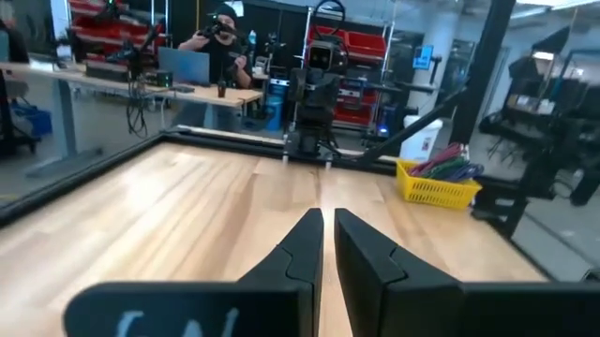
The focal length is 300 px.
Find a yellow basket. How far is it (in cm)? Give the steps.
Location: (424, 191)
Endpoints: (397, 177), (471, 200)
Span in pixels = √((471 - 397)² + (200 - 177)²) = 77 px
Real span ≈ 15.4 cm
Distance = focal length · real span / span in pixels = 300 · 15.4 / 77 = 60.0 cm
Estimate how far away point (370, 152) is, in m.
0.788
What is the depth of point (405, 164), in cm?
70.9
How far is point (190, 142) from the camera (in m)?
0.772
